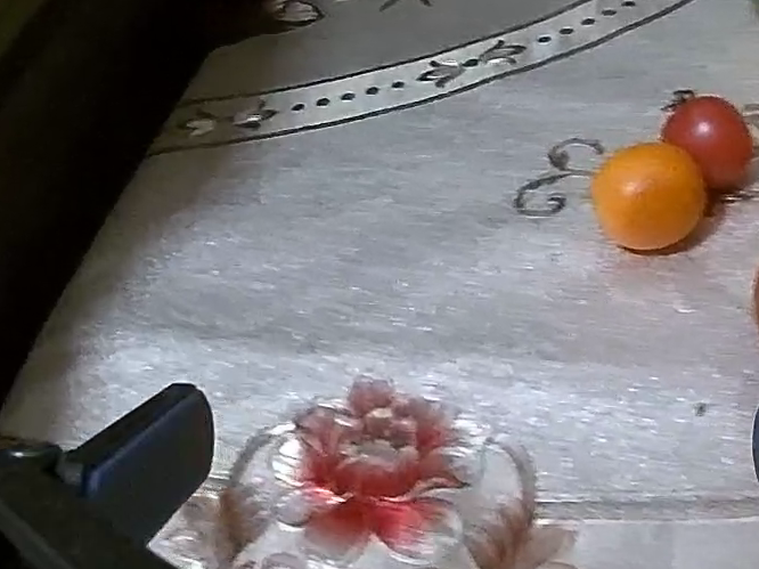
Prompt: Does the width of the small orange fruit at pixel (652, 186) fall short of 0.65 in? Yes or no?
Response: no

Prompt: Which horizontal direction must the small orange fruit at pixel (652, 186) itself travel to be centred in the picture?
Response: left

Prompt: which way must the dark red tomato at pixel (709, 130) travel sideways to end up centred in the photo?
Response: left

